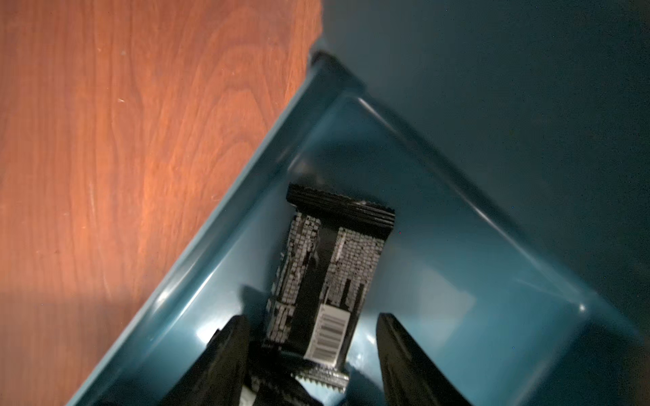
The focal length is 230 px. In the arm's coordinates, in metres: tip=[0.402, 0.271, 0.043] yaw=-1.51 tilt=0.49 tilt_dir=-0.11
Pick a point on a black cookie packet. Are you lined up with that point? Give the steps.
Black cookie packet: at (330, 267)
Going straight down, the gripper lands at: (315, 316)
Error right in the image ~ 0.007 m
Error up in the image ~ 0.022 m
Image right, in the arm's axes = (cos(yaw), sin(yaw)) = (cos(-1.51), sin(-1.51)) = (0.061, -0.998)
Image up, in the arm's axes = (-sin(yaw), cos(yaw)) = (0.998, 0.061)
Move = error right * image right + error up * image up = 0.007 * (0.061, -0.998) + 0.022 * (0.998, 0.061) = (0.022, -0.006) m
Target = tip + move = (0.402, 0.271) + (0.022, -0.006) = (0.424, 0.265) m
Distance to move = sqrt(0.022**2 + (-0.006)**2) = 0.023 m
Lined up (within 0.02 m)? 0.023 >= 0.02, so no
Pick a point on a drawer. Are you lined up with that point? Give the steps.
Drawer: at (439, 246)
Going straight down, the gripper lands at: (315, 316)
Error right in the image ~ 0.070 m
Error up in the image ~ 0.028 m
Image right, in the arm's axes = (cos(yaw), sin(yaw)) = (cos(-1.51), sin(-1.51)) = (0.061, -0.998)
Image up, in the arm's axes = (-sin(yaw), cos(yaw)) = (0.998, 0.061)
Move = error right * image right + error up * image up = 0.070 * (0.061, -0.998) + 0.028 * (0.998, 0.061) = (0.032, -0.068) m
Target = tip + move = (0.402, 0.271) + (0.032, -0.068) = (0.434, 0.203) m
Distance to move = sqrt(0.032**2 + (-0.068)**2) = 0.075 m
Lined up (within 0.02 m)? 0.075 >= 0.02, so no
